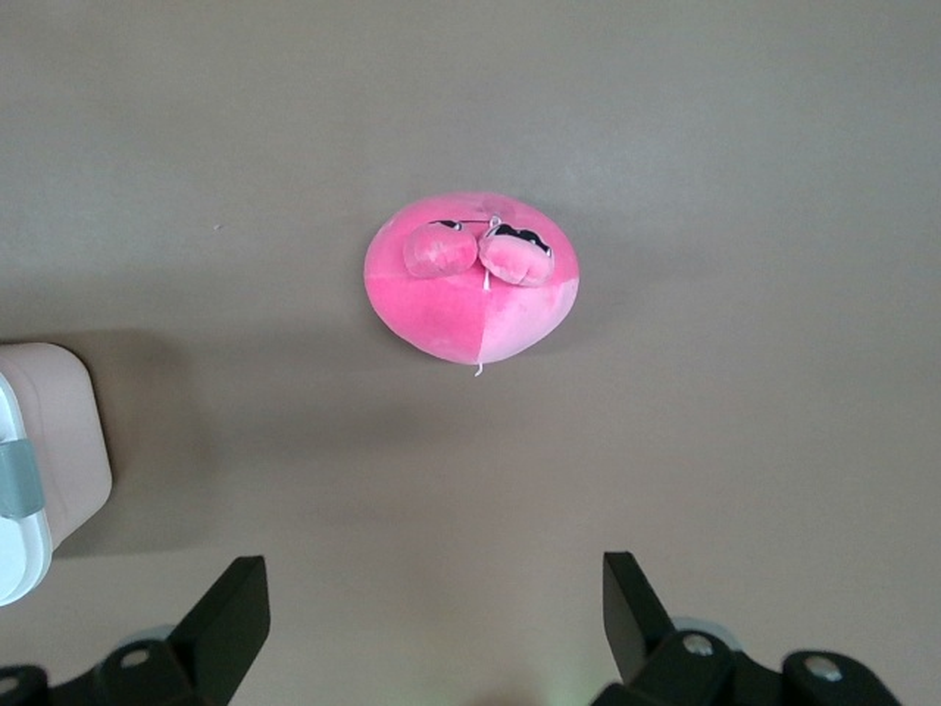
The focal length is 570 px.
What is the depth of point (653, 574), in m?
0.64
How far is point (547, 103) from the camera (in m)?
0.54
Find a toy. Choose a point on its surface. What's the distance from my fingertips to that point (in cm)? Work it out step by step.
Where the fingertips would meet: pixel (436, 562), depth ~ 16.4 cm
Toy: pixel (471, 286), depth ~ 43.3 cm
Forward = object depth - fingertip depth = 43.3 - 16.4 = 26.9 cm
Right of the fingertips ~ 0.9 cm
Down from the fingertips ~ -11.2 cm
Straight-line distance = sqrt(forward**2 + right**2 + down**2) = sqrt(26.9**2 + 0.9**2 + (-11.2)**2) = 29.2 cm
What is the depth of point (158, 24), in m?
0.54
